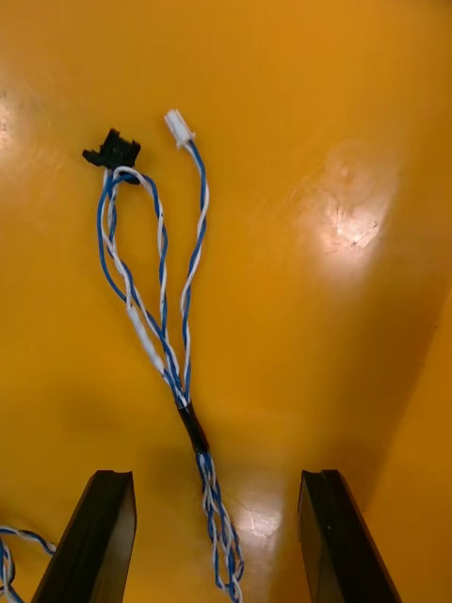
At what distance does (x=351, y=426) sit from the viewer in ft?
0.421

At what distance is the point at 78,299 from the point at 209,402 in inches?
2.03

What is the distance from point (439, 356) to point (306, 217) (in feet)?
0.220

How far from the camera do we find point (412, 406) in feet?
0.423

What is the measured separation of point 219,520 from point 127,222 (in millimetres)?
103

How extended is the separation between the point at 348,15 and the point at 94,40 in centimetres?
7.1

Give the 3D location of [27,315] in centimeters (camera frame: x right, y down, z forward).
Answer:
(-5.5, 0.4, 10.7)

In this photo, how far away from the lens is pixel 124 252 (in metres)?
0.108

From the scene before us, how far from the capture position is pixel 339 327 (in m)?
0.121

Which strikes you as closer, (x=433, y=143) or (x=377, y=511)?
(x=433, y=143)

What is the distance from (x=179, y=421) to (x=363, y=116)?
109 mm

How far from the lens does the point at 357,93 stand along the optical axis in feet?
0.355

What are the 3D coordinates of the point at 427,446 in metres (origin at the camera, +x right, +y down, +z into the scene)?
(0.075, 0.052, 0.131)

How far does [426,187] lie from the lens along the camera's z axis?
4.56 inches

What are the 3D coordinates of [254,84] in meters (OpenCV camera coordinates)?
(0.010, -0.061, 0.104)

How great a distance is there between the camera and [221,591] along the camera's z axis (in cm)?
13.4

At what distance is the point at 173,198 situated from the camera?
0.107 m

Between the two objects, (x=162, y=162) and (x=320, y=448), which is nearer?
(x=162, y=162)

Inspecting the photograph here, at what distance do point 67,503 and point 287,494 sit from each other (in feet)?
0.243

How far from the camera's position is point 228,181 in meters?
0.108

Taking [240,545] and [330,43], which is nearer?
[330,43]
